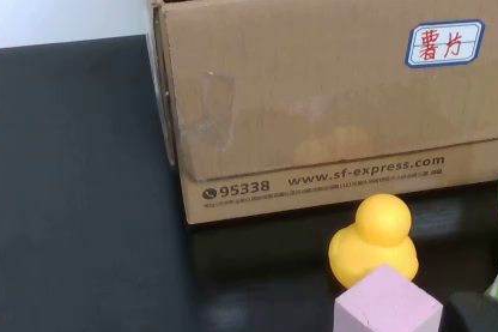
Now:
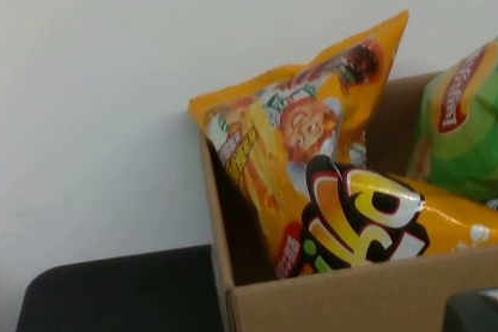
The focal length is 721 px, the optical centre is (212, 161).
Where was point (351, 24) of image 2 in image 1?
out of view
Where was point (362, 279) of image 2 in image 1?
out of view
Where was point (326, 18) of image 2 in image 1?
out of view
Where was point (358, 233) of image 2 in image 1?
out of view
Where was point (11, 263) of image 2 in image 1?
out of view
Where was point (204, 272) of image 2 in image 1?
[138, 59]
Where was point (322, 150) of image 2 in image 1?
out of view
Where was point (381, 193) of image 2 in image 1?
out of view
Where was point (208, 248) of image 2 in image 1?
[144, 37]
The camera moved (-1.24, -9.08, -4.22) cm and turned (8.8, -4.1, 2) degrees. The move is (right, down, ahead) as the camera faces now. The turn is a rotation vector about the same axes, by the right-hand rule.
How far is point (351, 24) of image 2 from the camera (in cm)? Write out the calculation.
Same point in image 1: out of view, so can't triangulate
Depth ≈ 57.4 cm
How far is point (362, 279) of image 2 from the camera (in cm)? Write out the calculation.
Same point in image 1: out of view, so can't triangulate
Depth ≈ 39.2 cm
